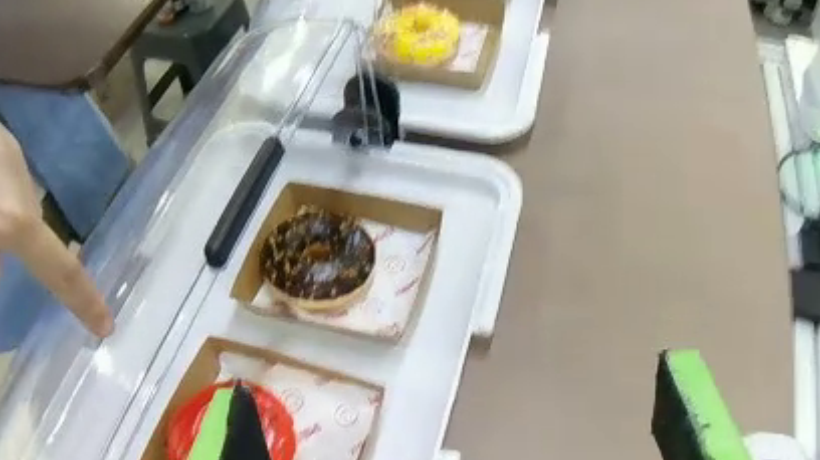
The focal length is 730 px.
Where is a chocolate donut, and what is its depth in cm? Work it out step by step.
Location: (320, 256)
Endpoints: (262, 245), (370, 275)
Size in pixels = √((370 − 262)² + (275 − 245)²) = 112 px
Actual size ≈ 9.2 cm
Distance = focal length × actual size ÷ size in pixels = 730 × 9.2 ÷ 112 = 60.0 cm
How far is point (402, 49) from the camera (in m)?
0.759
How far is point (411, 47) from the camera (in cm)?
75.8
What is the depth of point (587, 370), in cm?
52.8
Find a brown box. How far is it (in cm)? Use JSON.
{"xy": [477, 9], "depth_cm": 83.7}
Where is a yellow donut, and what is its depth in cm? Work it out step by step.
Location: (419, 35)
Endpoints: (378, 35), (459, 35)
Size in pixels = 459 − 378 = 81 px
Actual size ≈ 8.7 cm
Distance = focal length × actual size ÷ size in pixels = 730 × 8.7 ÷ 81 = 78.4 cm
